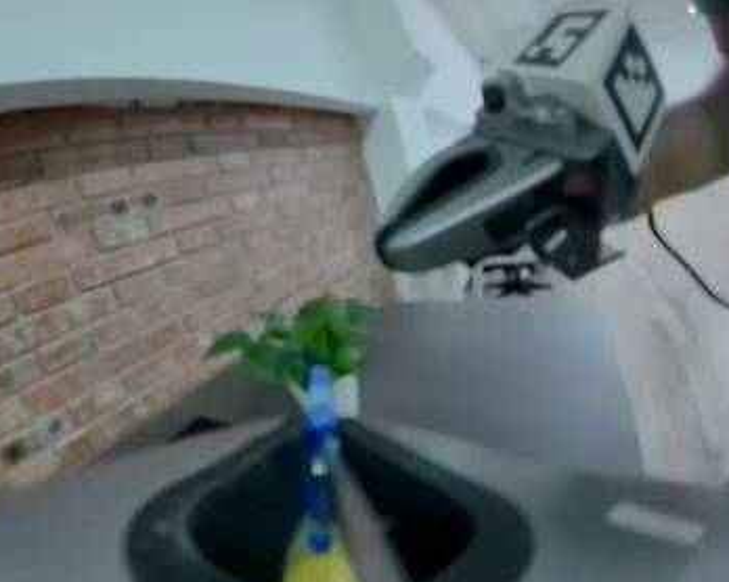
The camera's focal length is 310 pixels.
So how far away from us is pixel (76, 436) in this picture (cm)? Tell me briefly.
Roughly 41.6 cm from the viewpoint.

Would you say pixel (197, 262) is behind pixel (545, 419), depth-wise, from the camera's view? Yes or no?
yes

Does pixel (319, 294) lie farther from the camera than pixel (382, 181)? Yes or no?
no

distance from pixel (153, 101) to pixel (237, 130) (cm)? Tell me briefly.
Roughly 24.5 cm.

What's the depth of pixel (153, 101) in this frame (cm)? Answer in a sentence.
It's roughly 53.7 cm from the lens.

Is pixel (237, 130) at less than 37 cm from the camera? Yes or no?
no

